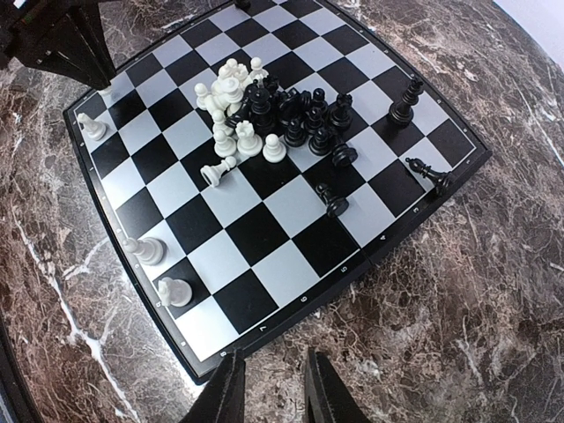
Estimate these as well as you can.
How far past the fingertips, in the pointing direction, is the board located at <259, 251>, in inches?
About 4 inches
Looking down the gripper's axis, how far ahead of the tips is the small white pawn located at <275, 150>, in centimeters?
About 14 centimeters
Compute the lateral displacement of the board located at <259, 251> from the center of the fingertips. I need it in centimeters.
Left by 1 centimeter
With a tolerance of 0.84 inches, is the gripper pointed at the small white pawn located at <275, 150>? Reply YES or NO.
NO
